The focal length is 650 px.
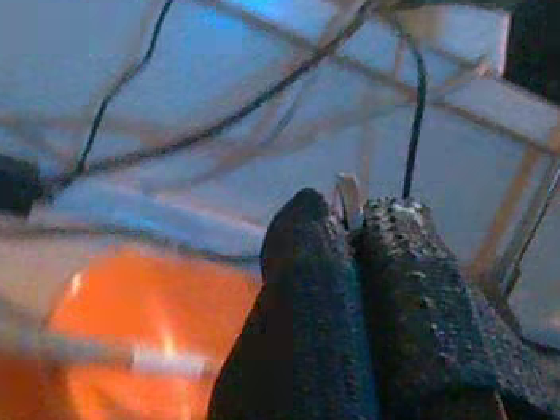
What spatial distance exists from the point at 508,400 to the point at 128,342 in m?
0.224

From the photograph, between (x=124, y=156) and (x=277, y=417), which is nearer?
(x=277, y=417)

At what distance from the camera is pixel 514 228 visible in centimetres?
60.8

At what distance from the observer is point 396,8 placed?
0.511 meters

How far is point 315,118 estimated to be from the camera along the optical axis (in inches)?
21.06

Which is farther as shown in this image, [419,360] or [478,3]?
[478,3]

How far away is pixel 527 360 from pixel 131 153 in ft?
1.547

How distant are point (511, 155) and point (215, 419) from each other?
0.569 m

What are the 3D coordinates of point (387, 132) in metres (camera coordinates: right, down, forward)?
(0.094, -0.066, 0.555)

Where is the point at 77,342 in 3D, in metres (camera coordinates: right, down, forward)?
(-0.074, 0.049, 0.241)

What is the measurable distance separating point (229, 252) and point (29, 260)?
0.179 meters

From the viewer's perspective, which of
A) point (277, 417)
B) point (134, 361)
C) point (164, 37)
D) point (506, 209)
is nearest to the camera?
point (277, 417)

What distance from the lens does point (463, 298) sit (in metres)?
0.069

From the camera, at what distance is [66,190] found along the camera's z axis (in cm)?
49.6

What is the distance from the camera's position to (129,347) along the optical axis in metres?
0.263

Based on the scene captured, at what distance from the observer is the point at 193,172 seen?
530mm

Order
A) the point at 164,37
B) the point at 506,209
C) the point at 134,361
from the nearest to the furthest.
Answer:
the point at 134,361 < the point at 164,37 < the point at 506,209

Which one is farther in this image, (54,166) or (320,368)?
(54,166)

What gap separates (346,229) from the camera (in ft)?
0.293

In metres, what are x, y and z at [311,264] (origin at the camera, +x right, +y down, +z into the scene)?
(0.004, 0.006, 0.074)

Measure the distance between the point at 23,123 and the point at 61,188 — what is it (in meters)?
0.056

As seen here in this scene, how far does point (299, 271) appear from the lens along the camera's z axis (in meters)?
0.074
